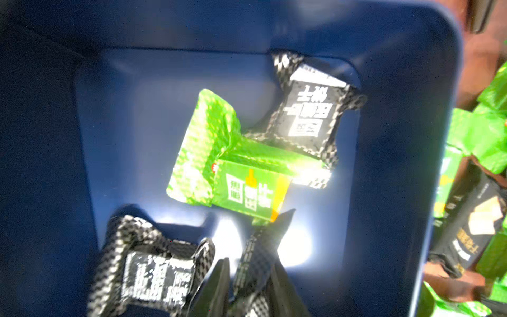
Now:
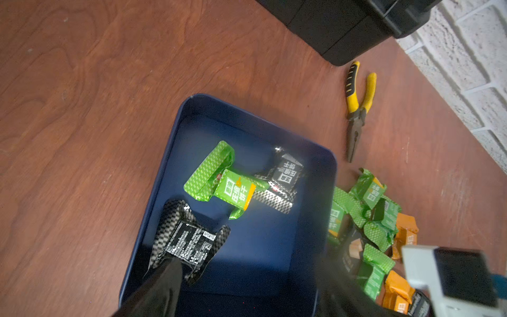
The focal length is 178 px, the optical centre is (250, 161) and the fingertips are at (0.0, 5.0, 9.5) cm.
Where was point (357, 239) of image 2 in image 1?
[491, 198]
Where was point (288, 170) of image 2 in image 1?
[311, 107]
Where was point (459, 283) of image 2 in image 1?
out of view
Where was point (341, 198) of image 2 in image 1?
[454, 128]
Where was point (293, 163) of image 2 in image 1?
[322, 86]
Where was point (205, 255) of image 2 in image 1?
[185, 289]
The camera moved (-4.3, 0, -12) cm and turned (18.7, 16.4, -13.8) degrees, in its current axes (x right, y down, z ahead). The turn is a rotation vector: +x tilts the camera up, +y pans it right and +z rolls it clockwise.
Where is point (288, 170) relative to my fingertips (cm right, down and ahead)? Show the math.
In image 1: (311, 107)
Lens distortion: small
Without the rotation = (311, 107) rotated by (-18.7, -16.4, 13.8) degrees = (260, 177)
Shift in x = 260 - 288 = -28 px
Pixels from centre = 260 - 250 = 10 px
Depth = (focal length * move right - pixels from centre * move ahead) / shift = (178 * (-4.3) - 10 * (-12)) / (-28) = (-765.4 - (-120)) / (-28) = -645.4 / (-28) = 23.1 cm
Right of the camera = (x - centre x) * depth / focal length = (288 - 250) * 23.1 / 178 = 4.9 cm
Down from the camera = (y - centre y) * depth / focal length = (170 - 161) * 23.1 / 178 = 1.2 cm
From the fingertips = (right, down, depth) - fingertips = (4.9, 1.2, 23.1) - (0.0, 5.0, 9.5) = (4.9, -3.8, 13.6) cm
Would closing now pinch that exact spot? no
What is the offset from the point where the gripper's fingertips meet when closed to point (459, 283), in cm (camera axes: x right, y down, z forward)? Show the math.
In image 1: out of view, so can't triangulate
Estimated depth ≈ 13.0 cm
Right of the camera ≈ 15.4 cm
Down from the camera ≈ 8.3 cm
From the fingertips = (right, down, depth) - fingertips = (15.4, 8.3, 13.0) - (0.0, 5.0, 9.5) = (15.4, 3.3, 3.5) cm
Would closing now pinch that exact spot? no
